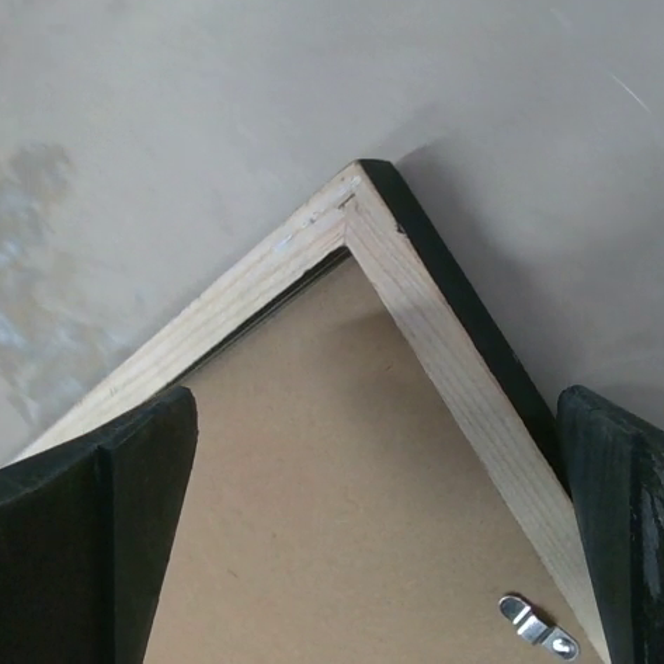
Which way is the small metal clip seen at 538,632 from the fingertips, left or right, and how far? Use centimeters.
Right by 4.5 cm
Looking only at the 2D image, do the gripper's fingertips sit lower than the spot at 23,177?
Yes
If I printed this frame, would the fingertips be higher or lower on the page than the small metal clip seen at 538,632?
Higher
